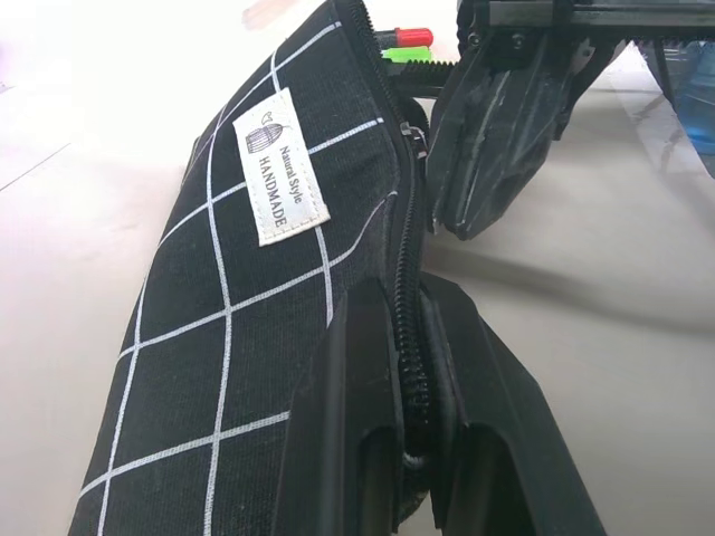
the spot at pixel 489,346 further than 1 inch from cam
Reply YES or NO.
YES
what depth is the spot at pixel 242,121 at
about 6.6 inches
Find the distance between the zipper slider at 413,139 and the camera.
about 4.8 inches
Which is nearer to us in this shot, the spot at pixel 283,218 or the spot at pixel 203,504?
the spot at pixel 203,504
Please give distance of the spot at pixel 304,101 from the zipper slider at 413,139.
about 1.9 inches
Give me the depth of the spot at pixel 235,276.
about 5.5 inches
